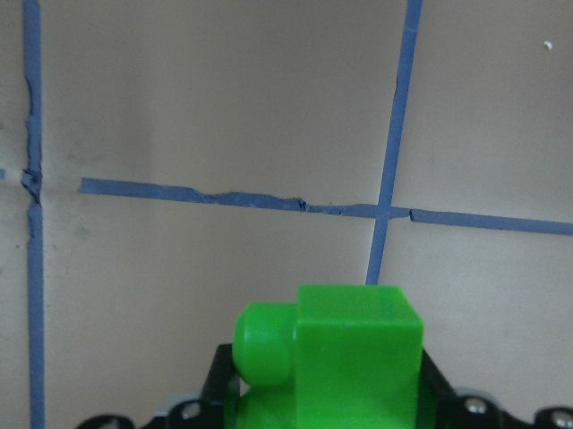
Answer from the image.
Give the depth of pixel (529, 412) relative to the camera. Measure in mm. Close to 395 mm.
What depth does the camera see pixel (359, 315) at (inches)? Depth: 4.9 in.
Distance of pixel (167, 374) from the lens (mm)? 329 mm or so.
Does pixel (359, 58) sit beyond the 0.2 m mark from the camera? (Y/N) Y.
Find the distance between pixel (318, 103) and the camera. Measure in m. 0.299 m or so.
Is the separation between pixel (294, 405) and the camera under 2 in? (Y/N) N.
